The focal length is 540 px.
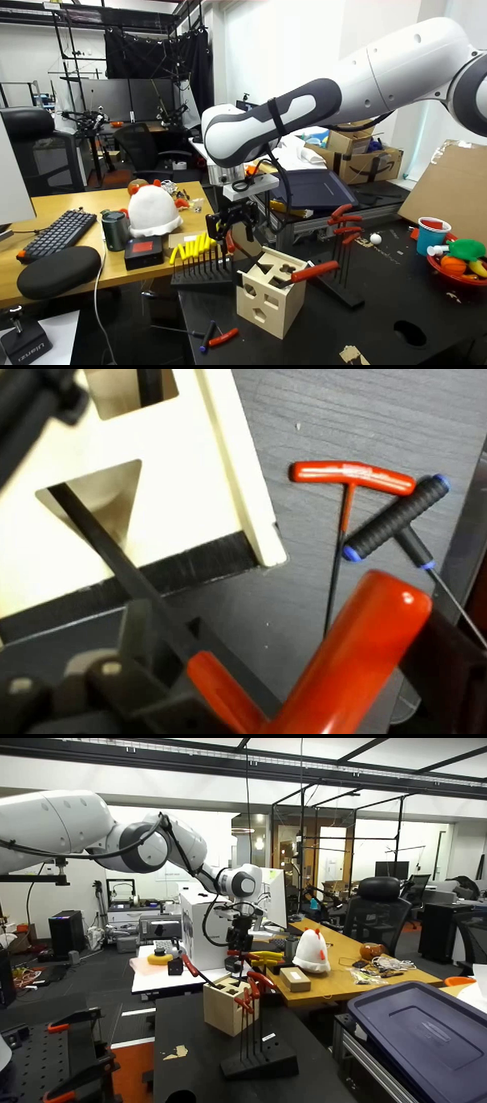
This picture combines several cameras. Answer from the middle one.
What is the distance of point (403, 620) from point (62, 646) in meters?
0.267

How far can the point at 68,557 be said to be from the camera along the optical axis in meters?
0.218

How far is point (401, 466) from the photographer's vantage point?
1.214 feet

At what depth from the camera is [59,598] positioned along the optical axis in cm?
22.0

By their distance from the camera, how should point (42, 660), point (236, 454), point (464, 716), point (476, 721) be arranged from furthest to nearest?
1. point (42, 660)
2. point (236, 454)
3. point (464, 716)
4. point (476, 721)

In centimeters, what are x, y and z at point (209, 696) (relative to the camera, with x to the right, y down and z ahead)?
(-1.1, 4.8, 17.4)

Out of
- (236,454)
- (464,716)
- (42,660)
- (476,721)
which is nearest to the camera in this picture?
(476,721)

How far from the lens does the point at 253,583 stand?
1.188 feet

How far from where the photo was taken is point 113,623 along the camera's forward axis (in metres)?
0.355

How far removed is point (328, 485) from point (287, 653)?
4.54 inches

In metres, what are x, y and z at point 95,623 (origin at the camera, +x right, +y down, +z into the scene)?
(-0.100, 0.049, 0.354)

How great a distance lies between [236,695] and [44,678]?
0.229 metres

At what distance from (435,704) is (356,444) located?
9.65 inches

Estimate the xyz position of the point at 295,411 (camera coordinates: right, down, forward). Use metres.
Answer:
(0.032, -0.090, 0.357)

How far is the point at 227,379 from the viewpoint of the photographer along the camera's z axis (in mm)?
214

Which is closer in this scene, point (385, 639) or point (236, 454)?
point (385, 639)

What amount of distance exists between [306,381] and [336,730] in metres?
0.262

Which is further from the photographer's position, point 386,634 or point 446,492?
point 446,492

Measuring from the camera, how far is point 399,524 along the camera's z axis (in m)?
0.361

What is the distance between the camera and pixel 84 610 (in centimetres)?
22.3

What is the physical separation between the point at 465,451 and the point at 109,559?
10.31 inches

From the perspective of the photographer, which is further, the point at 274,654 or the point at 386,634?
the point at 274,654

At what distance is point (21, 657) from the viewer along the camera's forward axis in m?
0.350
